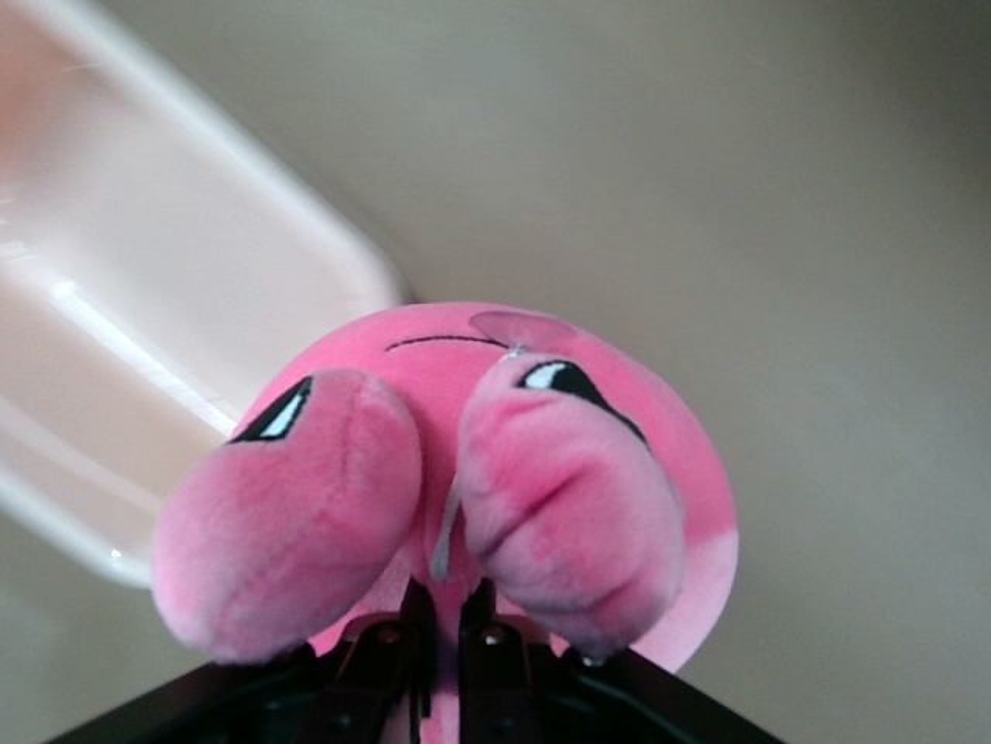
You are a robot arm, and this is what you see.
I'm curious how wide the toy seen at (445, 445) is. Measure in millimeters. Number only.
94
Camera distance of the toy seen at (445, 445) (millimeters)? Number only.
143
